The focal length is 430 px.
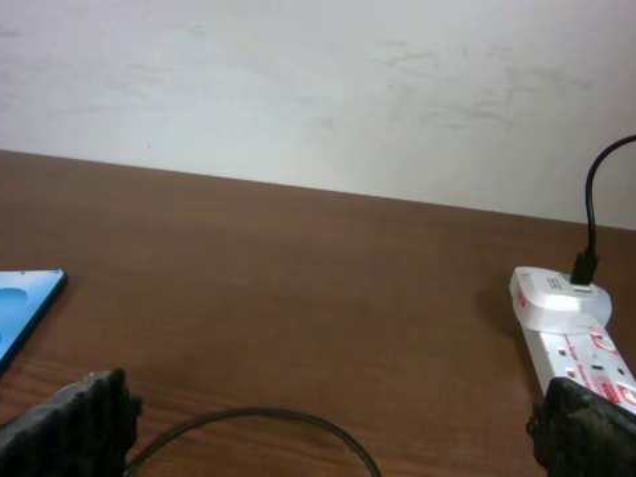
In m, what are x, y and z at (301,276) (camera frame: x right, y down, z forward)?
(-0.016, 0.038, 0.440)

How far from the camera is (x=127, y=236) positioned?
490mm

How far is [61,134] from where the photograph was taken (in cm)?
66.1

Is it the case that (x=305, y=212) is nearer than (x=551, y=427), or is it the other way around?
(x=551, y=427)

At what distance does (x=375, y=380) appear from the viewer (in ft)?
1.06

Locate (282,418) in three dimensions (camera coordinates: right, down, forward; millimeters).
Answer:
(-23, 121, 292)

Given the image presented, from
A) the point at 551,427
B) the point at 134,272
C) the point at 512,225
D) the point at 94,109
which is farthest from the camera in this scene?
the point at 94,109

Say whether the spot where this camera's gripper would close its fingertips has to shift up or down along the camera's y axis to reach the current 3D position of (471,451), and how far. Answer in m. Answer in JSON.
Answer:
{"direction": "down", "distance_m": 0.105}

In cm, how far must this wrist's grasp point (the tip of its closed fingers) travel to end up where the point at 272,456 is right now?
20.2

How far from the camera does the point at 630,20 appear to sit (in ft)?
1.55

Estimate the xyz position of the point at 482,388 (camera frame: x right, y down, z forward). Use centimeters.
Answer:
(12.6, 11.5, 32.2)

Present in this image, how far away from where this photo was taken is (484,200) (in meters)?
0.60

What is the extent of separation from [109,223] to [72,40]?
276mm

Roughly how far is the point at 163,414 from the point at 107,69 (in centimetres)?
50.4

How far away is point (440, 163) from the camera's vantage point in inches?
23.19

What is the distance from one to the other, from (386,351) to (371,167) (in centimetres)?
32.2

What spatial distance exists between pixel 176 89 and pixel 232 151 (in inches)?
4.35

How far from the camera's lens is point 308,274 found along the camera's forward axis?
1.455ft

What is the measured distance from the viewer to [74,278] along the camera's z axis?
0.41 meters

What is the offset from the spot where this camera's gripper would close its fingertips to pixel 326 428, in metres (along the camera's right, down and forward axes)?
(0.001, 0.092, 0.192)

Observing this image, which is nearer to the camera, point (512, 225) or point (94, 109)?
point (512, 225)

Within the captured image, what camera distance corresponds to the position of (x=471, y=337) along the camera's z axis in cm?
37.2

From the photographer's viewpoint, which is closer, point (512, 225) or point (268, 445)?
point (268, 445)

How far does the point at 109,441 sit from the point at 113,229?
0.46 meters

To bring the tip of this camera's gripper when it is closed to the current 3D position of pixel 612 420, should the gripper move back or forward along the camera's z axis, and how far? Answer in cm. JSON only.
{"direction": "back", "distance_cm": 2.6}

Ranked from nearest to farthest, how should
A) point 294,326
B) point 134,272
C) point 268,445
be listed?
point 268,445
point 294,326
point 134,272

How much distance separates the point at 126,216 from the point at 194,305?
0.20 meters
